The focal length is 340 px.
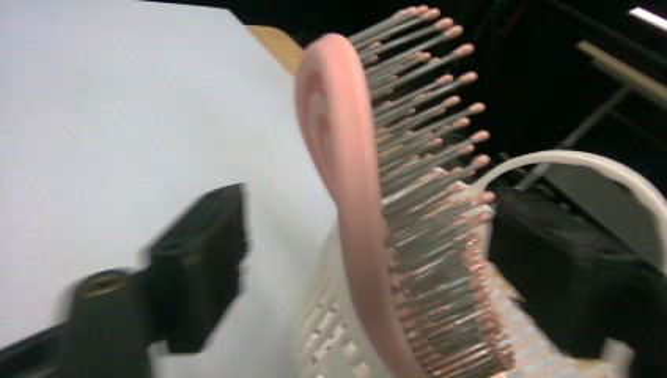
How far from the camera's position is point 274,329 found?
201 mm

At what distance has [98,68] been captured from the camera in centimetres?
30.0

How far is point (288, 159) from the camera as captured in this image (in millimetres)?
312

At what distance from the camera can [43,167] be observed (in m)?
0.216

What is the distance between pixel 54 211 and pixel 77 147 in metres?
0.057

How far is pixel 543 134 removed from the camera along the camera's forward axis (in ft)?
5.048

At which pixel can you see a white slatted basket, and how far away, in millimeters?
(331, 331), 132 millimeters

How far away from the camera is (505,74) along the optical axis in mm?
1654

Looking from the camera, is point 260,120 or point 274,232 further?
point 260,120

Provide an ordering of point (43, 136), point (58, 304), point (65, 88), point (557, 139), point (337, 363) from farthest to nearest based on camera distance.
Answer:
point (557, 139), point (65, 88), point (43, 136), point (58, 304), point (337, 363)

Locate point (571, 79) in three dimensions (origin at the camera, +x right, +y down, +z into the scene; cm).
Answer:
(98.7, -45.0, 140.2)

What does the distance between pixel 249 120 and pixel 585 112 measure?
1527 mm

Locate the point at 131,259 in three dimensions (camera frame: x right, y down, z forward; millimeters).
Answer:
(-117, 41, 198)

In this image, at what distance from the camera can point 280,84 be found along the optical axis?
0.400 meters

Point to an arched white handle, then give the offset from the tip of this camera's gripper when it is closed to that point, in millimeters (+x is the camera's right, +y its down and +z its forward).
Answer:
(573, 161), offset (101, -19, 43)

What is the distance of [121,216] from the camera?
8.42 inches

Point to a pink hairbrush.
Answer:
(346, 181)

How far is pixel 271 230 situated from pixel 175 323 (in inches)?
7.37

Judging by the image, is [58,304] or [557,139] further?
[557,139]
